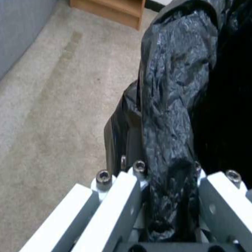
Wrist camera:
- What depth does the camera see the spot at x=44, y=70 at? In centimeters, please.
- I'd say 67.3 centimeters.
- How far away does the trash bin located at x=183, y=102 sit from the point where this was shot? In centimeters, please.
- I'd estimate 9.5 centimeters.
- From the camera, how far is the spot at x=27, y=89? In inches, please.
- About 23.8 inches from the camera.
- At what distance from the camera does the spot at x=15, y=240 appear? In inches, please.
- I'd estimate 14.8 inches.
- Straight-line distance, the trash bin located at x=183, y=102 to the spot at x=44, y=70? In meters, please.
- Close to 0.677 meters.
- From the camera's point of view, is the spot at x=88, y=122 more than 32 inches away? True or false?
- false
